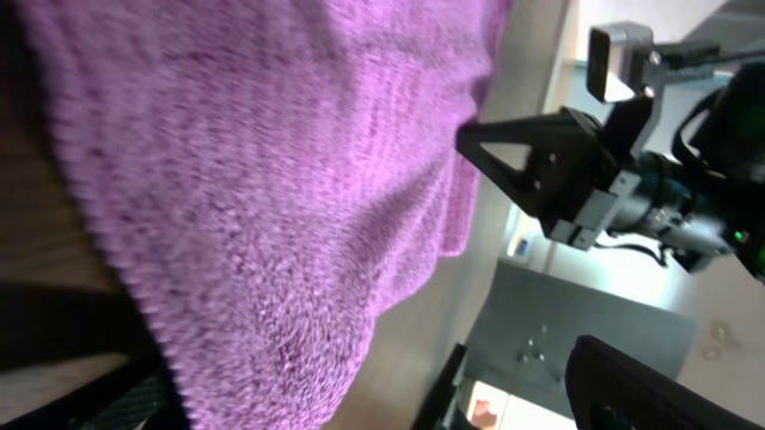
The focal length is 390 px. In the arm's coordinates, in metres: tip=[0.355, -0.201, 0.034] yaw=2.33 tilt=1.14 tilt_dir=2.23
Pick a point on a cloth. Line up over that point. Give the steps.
Cloth: at (264, 179)
Where the gripper would land: (231, 293)
Gap right in the picture ≈ 0.021 m
Gap up in the picture ≈ 0.027 m
Picture right, in the arm's axes = (cos(yaw), sin(yaw)) = (cos(2.33), sin(2.33)) = (-0.688, 0.725)
Picture up, in the arm's axes = (-sin(yaw), cos(yaw)) = (-0.725, -0.688)
Move = gap right × picture right + gap up × picture up = 0.021 × (-0.688, 0.725) + 0.027 × (-0.725, -0.688) = (-0.034, -0.003) m
New position = tip + move = (0.355, -0.201) + (-0.034, -0.003) = (0.321, -0.204) m
Distance to move = √((-0.034)² + (-0.003)²) = 0.034 m
Lined up before moving (within 0.02 m)? 0.034 ≥ 0.02, so no
